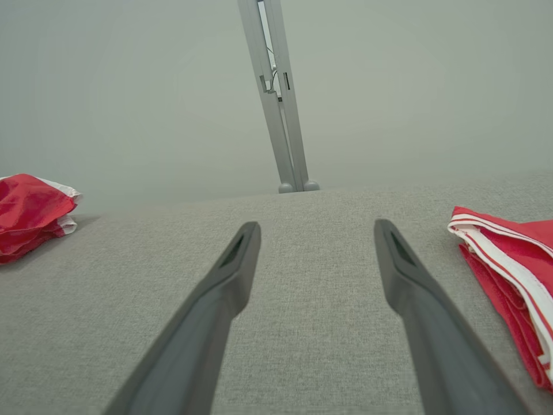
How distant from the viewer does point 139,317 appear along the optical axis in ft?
0.901

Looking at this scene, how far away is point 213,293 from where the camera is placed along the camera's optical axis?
0.256ft

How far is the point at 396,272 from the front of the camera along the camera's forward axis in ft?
0.266

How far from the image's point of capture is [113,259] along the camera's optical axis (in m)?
0.368

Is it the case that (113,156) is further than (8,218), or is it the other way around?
(113,156)

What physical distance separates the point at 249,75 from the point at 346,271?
0.522 m

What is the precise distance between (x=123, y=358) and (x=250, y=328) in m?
0.106

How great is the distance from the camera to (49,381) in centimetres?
24.0

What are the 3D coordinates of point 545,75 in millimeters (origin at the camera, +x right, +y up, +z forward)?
(543, 269, 503)

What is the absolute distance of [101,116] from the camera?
74.7 centimetres

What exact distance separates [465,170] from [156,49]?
0.756 metres

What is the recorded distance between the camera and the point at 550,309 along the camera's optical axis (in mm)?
165

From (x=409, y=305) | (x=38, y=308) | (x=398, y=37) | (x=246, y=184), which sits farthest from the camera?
(x=246, y=184)

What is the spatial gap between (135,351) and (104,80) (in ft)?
2.214

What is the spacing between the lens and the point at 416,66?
0.550 metres

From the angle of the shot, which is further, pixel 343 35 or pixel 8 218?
pixel 343 35

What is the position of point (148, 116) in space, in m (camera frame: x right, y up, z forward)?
(-0.309, 0.221, 0.724)

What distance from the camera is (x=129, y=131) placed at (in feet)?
2.479

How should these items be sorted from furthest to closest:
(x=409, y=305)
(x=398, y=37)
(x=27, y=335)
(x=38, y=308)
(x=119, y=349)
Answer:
(x=398, y=37)
(x=38, y=308)
(x=27, y=335)
(x=119, y=349)
(x=409, y=305)

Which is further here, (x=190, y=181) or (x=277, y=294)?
(x=190, y=181)

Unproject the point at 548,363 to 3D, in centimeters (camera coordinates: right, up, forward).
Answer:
(16.1, -9.4, 14.7)

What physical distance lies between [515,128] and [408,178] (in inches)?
9.80
